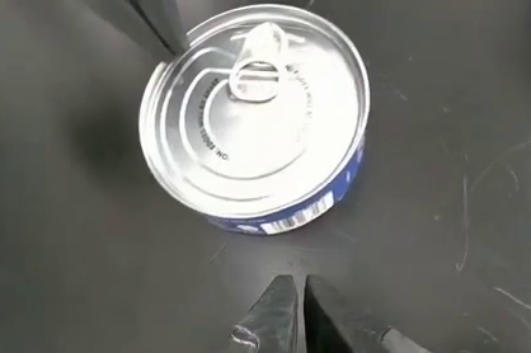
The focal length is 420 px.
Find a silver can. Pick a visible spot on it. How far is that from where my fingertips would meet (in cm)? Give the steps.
Where the fingertips would meet: pixel (308, 296), depth ~ 10.9 cm
Silver can: pixel (253, 112), depth ~ 14.4 cm
Ahead = object depth - fingertip depth = 14.4 - 10.9 = 3.5 cm
Right of the fingertips ~ -1.6 cm
Down from the fingertips ~ -5.8 cm
Distance = sqrt(ahead**2 + right**2 + down**2) = sqrt(3.5**2 + (-1.6)**2 + (-5.8)**2) = 7.0 cm
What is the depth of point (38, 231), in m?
0.198
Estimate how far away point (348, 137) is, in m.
0.140
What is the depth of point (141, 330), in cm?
17.5
